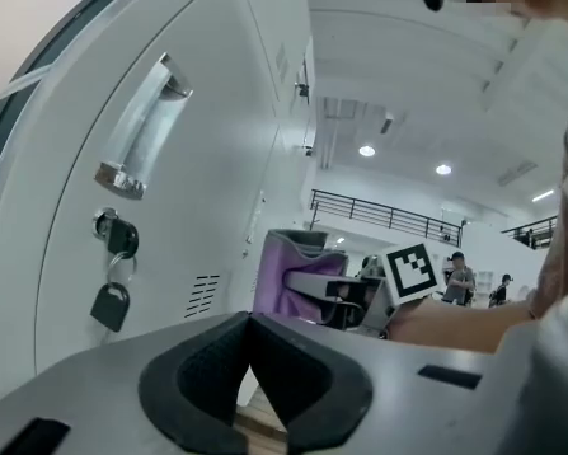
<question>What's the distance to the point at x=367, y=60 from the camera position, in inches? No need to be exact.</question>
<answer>53 in.</answer>
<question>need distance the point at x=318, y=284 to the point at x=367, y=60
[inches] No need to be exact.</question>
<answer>Close to 80 in.</answer>
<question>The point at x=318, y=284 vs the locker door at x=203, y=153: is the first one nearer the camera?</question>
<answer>no</answer>
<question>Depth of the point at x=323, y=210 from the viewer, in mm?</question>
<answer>Around 6787 mm.</answer>
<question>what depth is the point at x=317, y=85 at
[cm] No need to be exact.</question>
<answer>The camera is 158 cm from the point at x=317, y=85.</answer>
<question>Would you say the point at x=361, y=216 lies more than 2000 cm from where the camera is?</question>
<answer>no</answer>
